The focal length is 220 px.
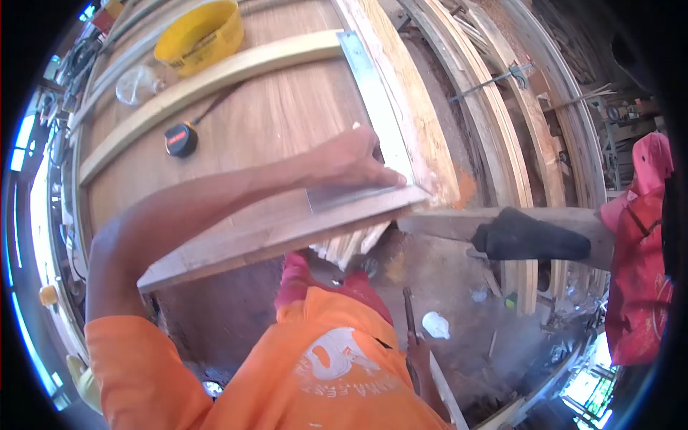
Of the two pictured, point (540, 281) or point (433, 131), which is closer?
point (433, 131)

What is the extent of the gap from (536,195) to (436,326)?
1.437 meters

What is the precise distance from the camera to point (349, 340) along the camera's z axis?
372 millimetres

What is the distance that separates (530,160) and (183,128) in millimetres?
2188

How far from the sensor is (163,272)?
0.266m

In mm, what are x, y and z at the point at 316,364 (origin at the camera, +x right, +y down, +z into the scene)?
(-39, 188, 263)

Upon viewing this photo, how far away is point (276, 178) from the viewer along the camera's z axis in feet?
0.638

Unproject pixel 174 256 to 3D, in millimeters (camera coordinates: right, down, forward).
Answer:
(-270, 45, 272)

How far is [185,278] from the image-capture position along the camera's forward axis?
0.314 meters

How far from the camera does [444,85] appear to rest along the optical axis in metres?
1.473

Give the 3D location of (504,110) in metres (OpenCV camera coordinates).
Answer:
(1.029, -0.763, 0.980)

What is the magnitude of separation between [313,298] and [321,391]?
0.895 ft

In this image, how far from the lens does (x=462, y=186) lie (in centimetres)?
151.9

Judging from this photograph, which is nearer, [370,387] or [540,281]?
[370,387]

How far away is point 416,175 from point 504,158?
1.255 metres

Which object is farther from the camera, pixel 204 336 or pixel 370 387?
pixel 204 336

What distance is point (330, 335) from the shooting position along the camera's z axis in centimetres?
34.4

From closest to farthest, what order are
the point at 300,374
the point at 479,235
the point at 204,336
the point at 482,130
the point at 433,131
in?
the point at 300,374
the point at 433,131
the point at 479,235
the point at 482,130
the point at 204,336

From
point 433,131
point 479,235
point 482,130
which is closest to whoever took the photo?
point 433,131

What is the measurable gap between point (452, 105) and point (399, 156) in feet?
5.568

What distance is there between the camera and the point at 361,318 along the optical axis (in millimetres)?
460

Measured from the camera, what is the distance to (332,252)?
1.179 meters

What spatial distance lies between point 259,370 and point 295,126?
35.5cm
